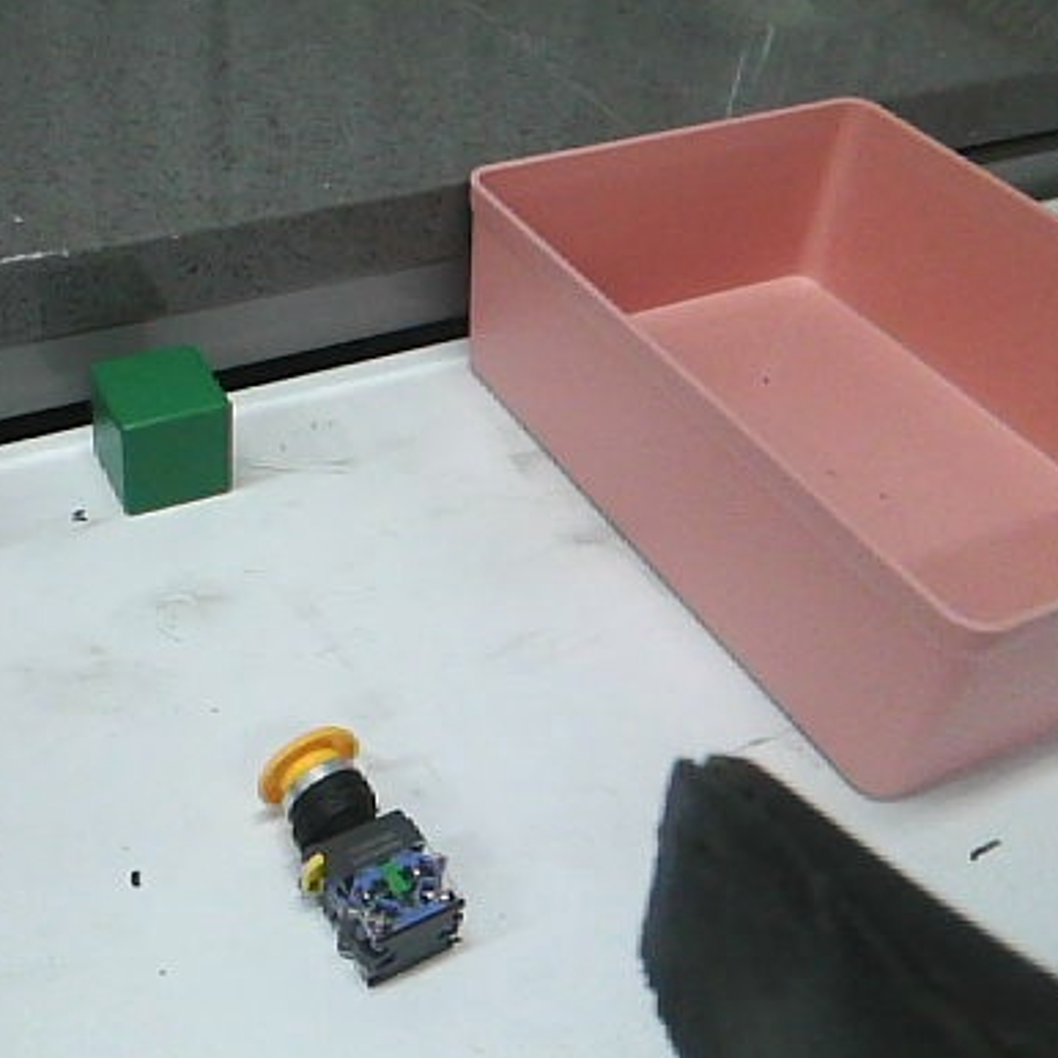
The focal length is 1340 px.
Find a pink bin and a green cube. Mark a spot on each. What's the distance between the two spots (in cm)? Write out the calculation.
Pink bin: pixel (889, 412), depth ≈ 65.6 cm
Green cube: pixel (163, 417), depth ≈ 54.8 cm
Difference across the image ≈ 34.0 cm
Depth difference = 65.6 − 54.8 = 10.8 cm
Distance = √(difference across the image² + depth difference²) = √(34.0² + 10.8²) = 35.7 cm
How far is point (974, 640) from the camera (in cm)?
41.4
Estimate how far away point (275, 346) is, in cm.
63.7
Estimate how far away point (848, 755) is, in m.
0.477
